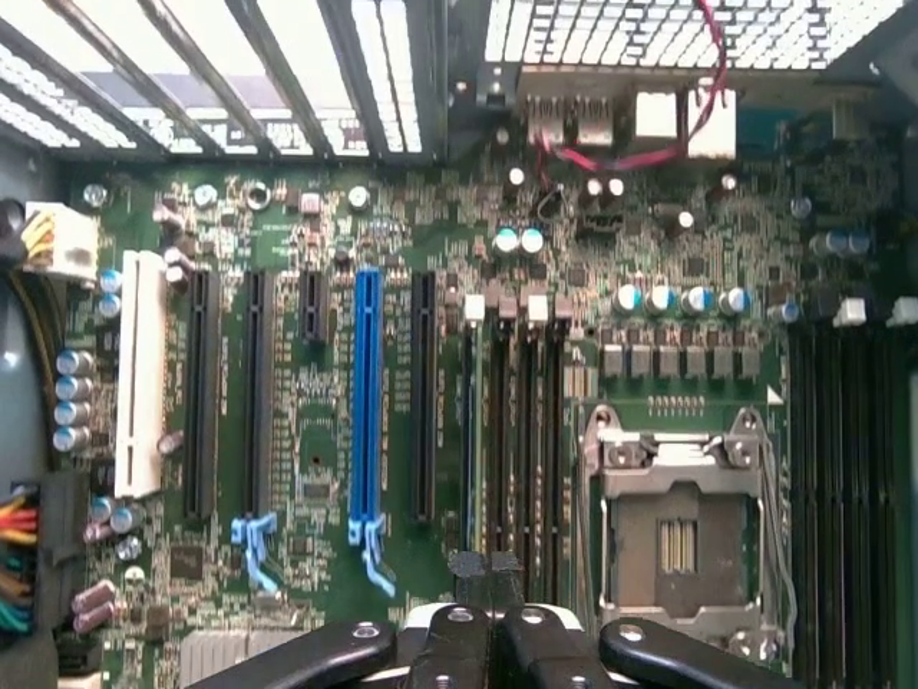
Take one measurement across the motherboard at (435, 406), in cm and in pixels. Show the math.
Real size ≈ 26.8 cm
Endpoints: (88, 416), (787, 397)
Size in the image = sqrt((787 - 88)^2 + (416 - 397)^2) = 699 px
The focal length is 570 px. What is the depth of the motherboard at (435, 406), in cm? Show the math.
Distance = focal length * real size / size in the image = 570 * 26.8 / 699 = 21.9 cm
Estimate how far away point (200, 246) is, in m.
0.216
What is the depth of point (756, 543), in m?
0.214
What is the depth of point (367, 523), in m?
0.202
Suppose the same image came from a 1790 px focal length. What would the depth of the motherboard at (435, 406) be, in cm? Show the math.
Distance = focal length * real size / size in the image = 1790 * 26.8 / 699 = 68.6 cm
